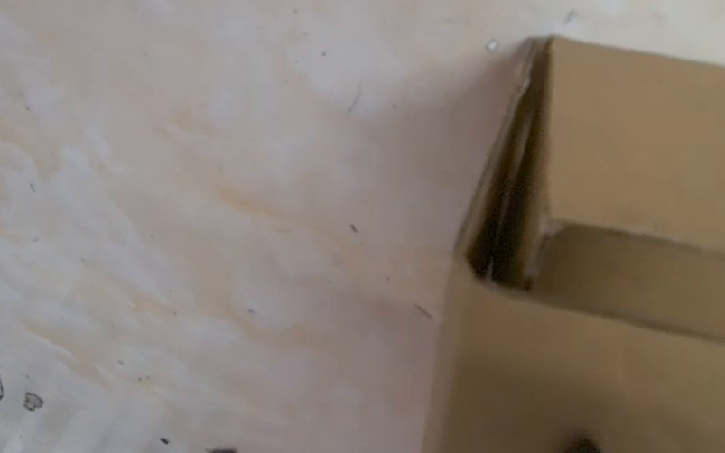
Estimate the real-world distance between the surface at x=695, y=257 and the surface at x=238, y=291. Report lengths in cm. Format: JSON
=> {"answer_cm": 14.8}
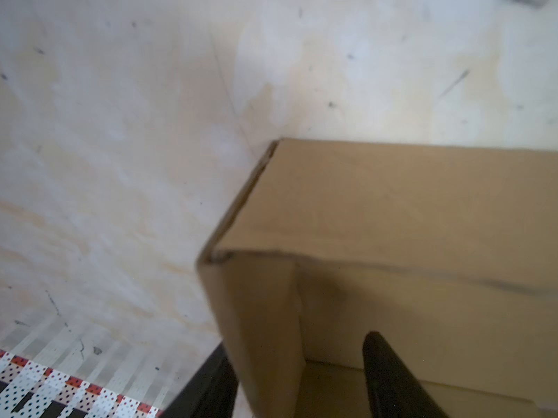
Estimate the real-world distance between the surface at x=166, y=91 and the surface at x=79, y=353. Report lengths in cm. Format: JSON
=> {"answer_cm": 33.8}
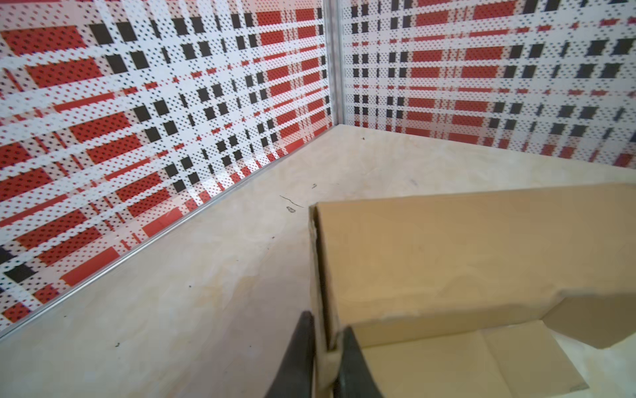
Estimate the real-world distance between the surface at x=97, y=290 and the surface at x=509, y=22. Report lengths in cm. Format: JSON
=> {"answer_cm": 81.4}
